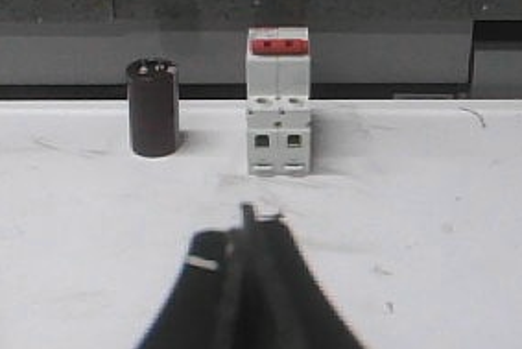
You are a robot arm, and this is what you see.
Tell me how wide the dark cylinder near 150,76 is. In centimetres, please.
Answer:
2.7 cm
